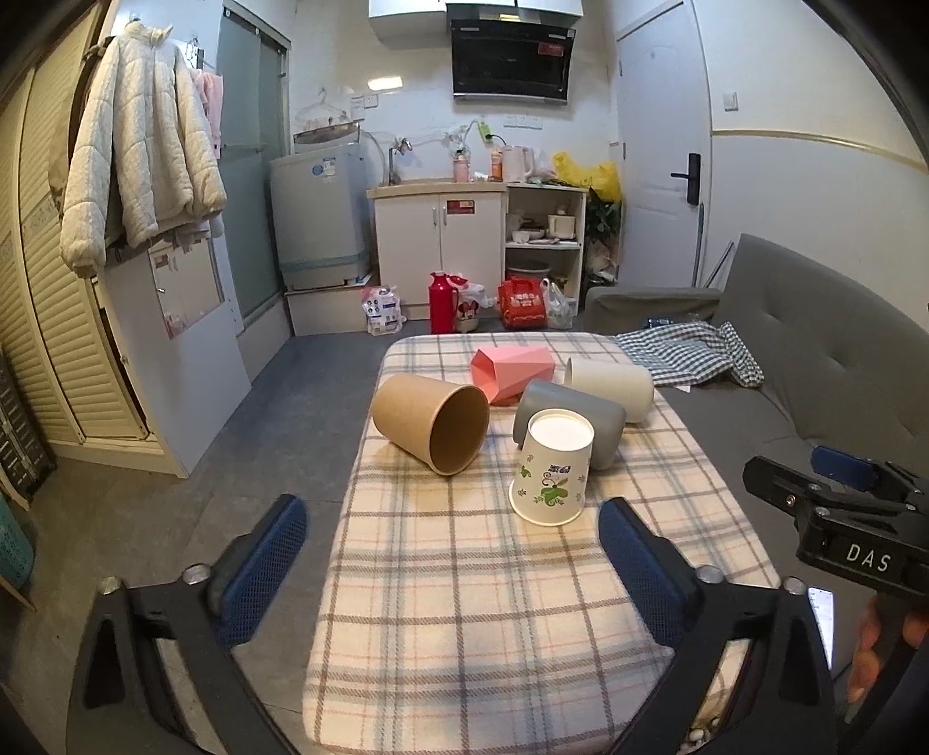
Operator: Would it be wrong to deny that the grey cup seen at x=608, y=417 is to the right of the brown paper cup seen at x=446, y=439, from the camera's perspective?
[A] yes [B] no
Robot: [A] yes
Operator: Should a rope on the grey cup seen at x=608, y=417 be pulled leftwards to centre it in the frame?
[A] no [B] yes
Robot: [B] yes
